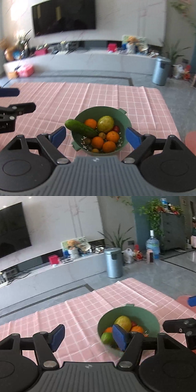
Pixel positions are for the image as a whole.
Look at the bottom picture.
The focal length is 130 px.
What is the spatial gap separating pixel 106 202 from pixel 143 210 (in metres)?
0.798

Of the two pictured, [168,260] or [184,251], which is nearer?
[168,260]

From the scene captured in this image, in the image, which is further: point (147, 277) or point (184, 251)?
point (184, 251)

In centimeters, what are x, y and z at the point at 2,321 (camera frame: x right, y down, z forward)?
(-117.3, 33.4, 125.1)

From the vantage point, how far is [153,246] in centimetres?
215.5

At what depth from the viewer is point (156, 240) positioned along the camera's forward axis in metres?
2.138

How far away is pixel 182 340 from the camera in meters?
0.354

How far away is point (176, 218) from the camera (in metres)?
2.258

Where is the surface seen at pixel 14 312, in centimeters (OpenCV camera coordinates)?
(-105.7, 22.9, 138.8)

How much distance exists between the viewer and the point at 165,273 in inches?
67.58

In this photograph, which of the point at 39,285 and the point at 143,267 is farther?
the point at 143,267

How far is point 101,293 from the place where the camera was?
697mm

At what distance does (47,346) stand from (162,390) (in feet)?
0.238

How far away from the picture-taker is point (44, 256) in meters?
1.763

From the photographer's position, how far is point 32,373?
0.048 m

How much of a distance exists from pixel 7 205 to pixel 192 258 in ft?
11.578

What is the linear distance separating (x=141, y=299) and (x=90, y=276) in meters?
1.427
